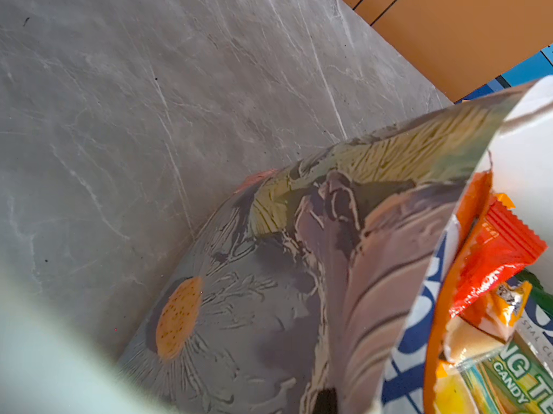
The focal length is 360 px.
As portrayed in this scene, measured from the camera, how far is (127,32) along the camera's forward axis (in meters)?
0.35

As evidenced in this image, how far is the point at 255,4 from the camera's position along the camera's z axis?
0.43 meters

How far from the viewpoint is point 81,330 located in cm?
28.0

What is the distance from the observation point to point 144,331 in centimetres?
27.6

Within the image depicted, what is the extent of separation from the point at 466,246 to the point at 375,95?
38.4cm

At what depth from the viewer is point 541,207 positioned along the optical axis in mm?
166

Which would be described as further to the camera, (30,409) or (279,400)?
(30,409)

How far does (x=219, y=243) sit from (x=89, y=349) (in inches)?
4.65

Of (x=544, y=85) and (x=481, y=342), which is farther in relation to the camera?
(x=481, y=342)

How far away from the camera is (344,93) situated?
46.1 centimetres

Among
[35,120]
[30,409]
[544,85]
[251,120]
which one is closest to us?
[544,85]

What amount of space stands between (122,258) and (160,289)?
0.04m

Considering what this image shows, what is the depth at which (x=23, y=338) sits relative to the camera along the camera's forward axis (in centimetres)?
26.6

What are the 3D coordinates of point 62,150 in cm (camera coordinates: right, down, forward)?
(-15.4, -3.9, 30.3)

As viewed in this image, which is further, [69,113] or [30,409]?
[69,113]

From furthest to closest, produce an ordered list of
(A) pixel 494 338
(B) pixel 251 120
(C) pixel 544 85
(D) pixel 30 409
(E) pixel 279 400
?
(B) pixel 251 120, (D) pixel 30 409, (A) pixel 494 338, (E) pixel 279 400, (C) pixel 544 85

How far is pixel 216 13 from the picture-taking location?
1.310 ft

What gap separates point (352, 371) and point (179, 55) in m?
0.35

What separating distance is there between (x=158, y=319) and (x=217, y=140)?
16.5cm

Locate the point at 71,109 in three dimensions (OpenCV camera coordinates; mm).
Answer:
(-153, -71, 314)

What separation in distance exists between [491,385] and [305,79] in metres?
0.36

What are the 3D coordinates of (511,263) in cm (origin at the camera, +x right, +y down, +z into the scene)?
(10.8, 2.5, 15.1)

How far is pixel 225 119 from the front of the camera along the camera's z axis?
372 millimetres
